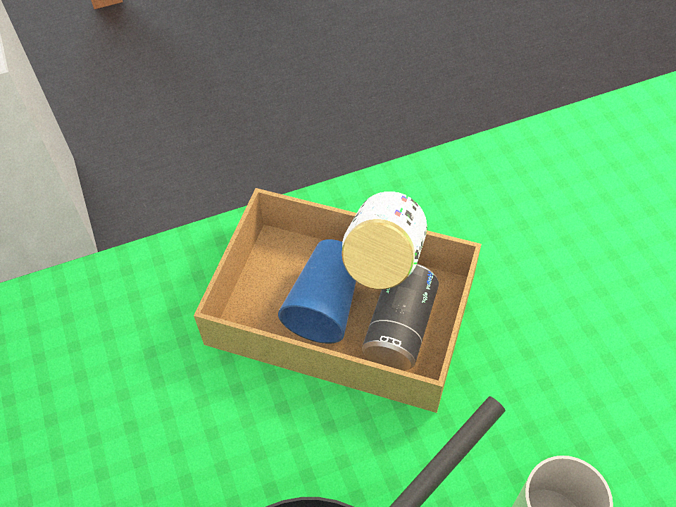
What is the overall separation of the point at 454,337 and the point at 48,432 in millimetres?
489

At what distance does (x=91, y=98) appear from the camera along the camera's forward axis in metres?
2.524

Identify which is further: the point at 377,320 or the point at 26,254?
the point at 26,254

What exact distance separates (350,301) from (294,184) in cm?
138.0

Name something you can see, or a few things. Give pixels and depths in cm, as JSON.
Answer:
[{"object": "cup", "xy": [321, 296], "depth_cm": 92.9}]

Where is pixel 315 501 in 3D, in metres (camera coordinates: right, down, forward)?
(-0.022, 0.241, 0.768)

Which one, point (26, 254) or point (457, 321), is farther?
point (26, 254)

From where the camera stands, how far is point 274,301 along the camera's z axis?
3.349 ft

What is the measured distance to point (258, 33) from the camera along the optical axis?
2676 millimetres

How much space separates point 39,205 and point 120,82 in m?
0.744

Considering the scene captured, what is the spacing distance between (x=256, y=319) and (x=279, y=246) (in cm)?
11.5

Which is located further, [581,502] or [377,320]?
[377,320]

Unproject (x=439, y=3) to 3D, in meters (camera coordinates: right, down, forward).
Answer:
(0.353, -0.866, 2.740)

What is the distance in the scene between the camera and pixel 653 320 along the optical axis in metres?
0.996

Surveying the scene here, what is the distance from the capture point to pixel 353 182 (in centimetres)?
113.0

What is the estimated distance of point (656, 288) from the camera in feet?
3.353

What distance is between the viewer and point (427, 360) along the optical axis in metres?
0.969

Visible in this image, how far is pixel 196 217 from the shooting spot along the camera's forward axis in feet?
7.382
